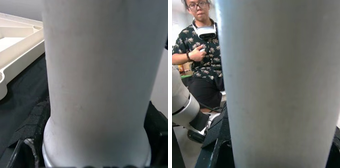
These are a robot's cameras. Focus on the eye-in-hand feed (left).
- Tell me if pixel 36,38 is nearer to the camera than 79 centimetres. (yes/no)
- yes
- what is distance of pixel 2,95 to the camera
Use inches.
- 10.0 inches from the camera.
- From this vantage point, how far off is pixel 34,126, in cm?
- Roughly 6.5 centimetres.
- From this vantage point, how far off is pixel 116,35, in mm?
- Close to 47 millimetres.
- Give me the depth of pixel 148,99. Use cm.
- It's roughly 6.3 centimetres from the lens.
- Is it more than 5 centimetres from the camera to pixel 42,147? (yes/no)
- yes
